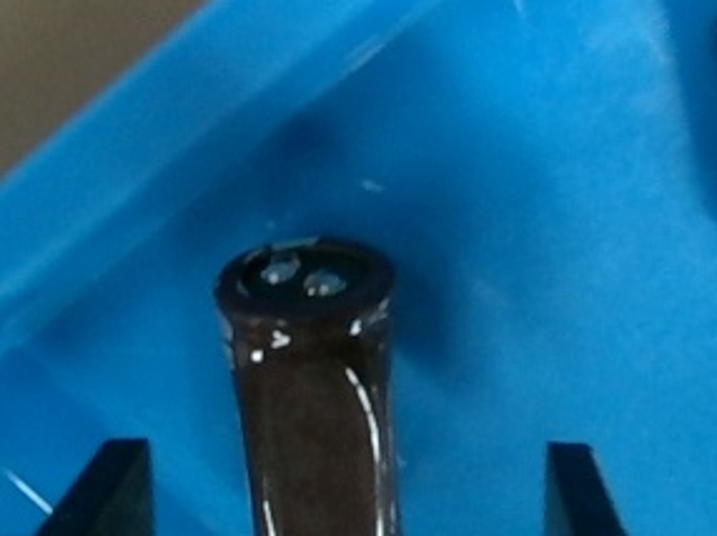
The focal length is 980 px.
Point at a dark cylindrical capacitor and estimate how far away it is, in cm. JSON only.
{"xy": [317, 422], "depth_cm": 15.5}
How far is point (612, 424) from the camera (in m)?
0.186
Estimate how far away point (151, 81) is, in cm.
13.3
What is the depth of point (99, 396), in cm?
18.6
